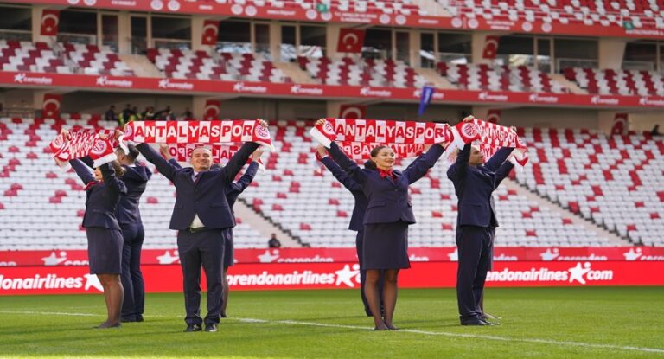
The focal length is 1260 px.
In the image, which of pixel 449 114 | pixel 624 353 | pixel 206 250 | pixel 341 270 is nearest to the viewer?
pixel 624 353

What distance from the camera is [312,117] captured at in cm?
4391

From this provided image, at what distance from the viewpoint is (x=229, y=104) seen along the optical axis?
43281mm

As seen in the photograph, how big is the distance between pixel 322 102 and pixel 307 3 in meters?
4.38

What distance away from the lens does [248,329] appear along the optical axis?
13914 mm

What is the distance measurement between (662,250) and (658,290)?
285 inches

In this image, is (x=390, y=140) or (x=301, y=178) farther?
(x=301, y=178)

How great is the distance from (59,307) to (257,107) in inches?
934

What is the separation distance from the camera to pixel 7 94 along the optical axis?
39844 millimetres

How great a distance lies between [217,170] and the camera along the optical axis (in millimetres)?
13391

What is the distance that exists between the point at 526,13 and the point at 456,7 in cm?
273

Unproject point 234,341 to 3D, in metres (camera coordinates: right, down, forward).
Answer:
(-0.95, 1.57, 12.26)

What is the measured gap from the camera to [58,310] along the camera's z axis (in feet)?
63.1

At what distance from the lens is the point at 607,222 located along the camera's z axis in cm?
3928

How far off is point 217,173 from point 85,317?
4.36 meters

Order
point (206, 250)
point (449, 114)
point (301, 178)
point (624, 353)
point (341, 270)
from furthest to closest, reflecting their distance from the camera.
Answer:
point (449, 114) → point (301, 178) → point (341, 270) → point (206, 250) → point (624, 353)

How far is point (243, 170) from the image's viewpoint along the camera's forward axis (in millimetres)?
36750

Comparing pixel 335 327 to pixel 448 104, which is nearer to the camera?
pixel 335 327

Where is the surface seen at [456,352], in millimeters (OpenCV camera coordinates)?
(1073, 1486, 10828)

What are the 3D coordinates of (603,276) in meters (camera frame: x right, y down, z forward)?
(6.62, 2.36, 30.69)

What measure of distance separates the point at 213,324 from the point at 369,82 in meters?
29.6

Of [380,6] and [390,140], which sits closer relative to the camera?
[390,140]

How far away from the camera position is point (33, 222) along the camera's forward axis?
33375 mm
